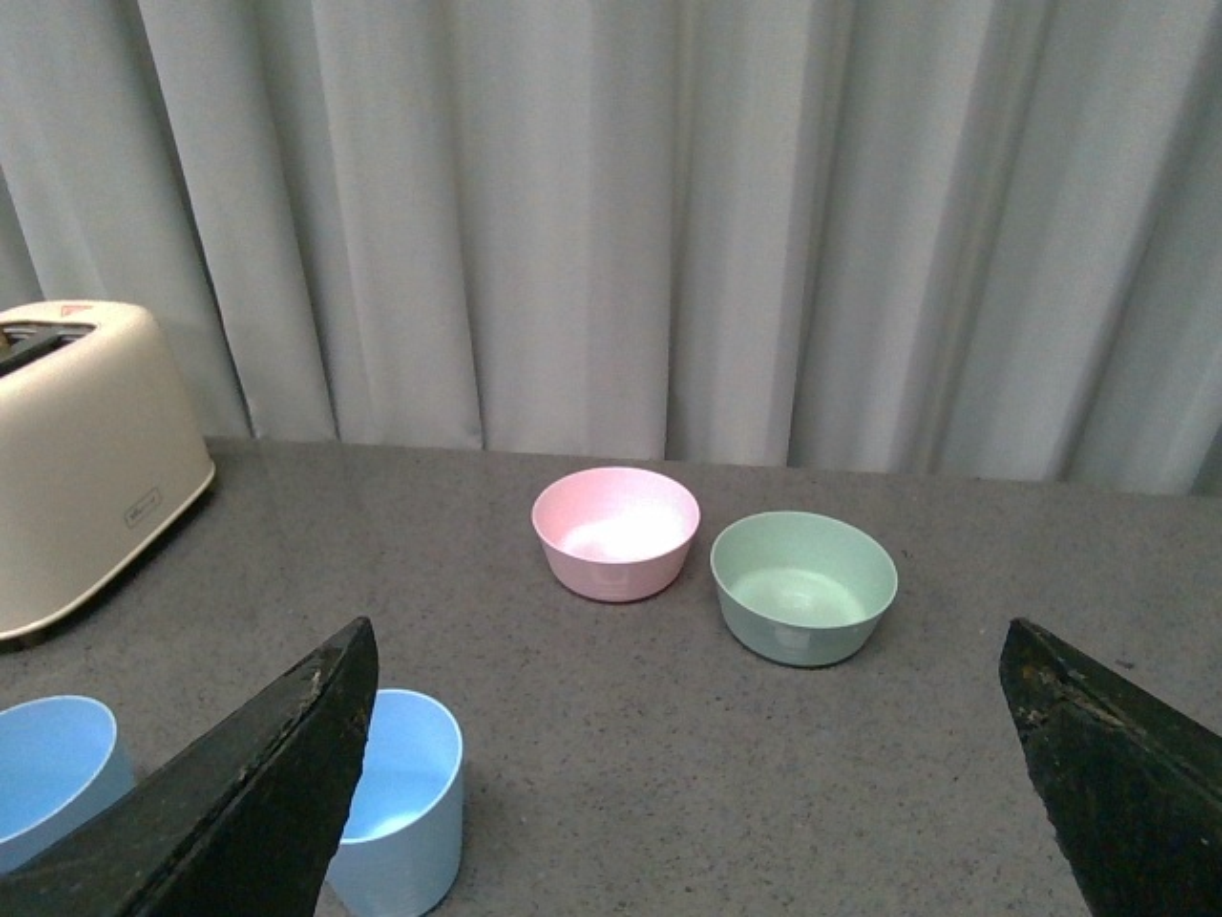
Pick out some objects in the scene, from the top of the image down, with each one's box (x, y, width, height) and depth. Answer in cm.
- gray curtain: [0, 0, 1222, 493], 60.6 cm
- cream toaster: [0, 302, 214, 338], 52.3 cm
- pink bowl: [533, 466, 166, 136], 59.3 cm
- green bowl: [710, 512, 187, 155], 53.2 cm
- light blue cup: [327, 690, 137, 227], 30.2 cm
- light blue cup: [0, 695, 134, 180], 35.6 cm

